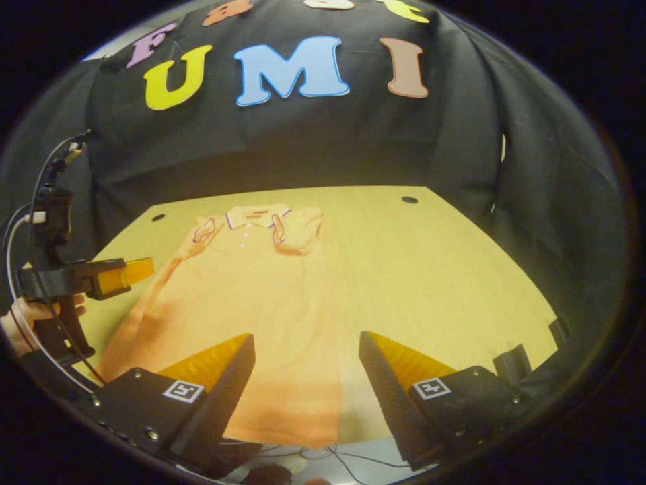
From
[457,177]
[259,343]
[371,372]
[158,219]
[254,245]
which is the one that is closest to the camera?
[371,372]

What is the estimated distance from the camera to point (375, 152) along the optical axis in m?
0.65

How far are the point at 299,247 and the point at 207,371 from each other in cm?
32.2

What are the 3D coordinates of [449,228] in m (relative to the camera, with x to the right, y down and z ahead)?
(0.321, -0.041, 0.478)

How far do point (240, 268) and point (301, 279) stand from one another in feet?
0.37

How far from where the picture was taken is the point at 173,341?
0.22m

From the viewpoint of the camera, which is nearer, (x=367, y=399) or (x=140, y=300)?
(x=367, y=399)

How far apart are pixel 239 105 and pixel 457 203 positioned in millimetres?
860

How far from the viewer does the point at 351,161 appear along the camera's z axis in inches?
26.13

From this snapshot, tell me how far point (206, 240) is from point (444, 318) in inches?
18.91

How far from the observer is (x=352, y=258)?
0.39 m

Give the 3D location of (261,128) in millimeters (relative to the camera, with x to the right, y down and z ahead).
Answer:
(-184, -409, 566)

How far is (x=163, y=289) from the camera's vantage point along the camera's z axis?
295 mm

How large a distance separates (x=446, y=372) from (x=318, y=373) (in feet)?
0.58

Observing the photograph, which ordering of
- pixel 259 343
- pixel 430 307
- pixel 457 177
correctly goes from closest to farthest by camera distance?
pixel 259 343
pixel 430 307
pixel 457 177

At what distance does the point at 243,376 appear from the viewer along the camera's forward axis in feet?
0.33

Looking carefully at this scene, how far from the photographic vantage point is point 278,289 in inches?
12.70

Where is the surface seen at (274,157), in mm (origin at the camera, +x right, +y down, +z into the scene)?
(-153, -315, 634)

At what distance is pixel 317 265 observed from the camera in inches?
14.65

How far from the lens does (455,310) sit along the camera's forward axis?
0.28 m

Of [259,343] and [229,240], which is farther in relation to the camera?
[229,240]

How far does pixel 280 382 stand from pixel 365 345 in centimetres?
14.2

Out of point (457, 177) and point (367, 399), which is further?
point (457, 177)
